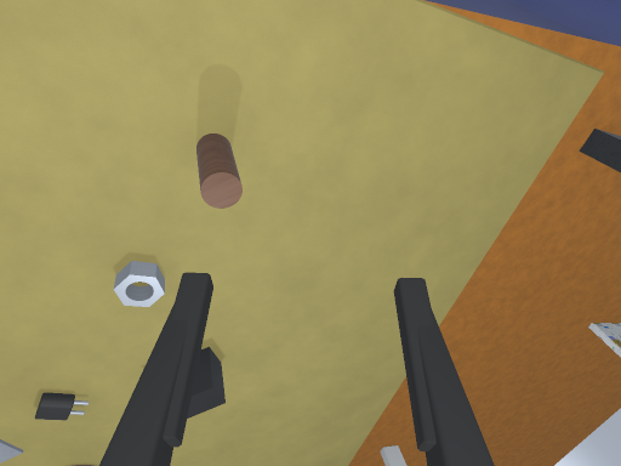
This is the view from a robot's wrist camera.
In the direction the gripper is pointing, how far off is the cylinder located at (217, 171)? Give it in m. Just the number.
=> 0.143
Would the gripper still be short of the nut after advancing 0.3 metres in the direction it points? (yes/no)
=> No
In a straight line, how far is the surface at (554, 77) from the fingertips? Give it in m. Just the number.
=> 0.392
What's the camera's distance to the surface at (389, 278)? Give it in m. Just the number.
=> 0.484
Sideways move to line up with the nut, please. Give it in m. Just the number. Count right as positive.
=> -0.166
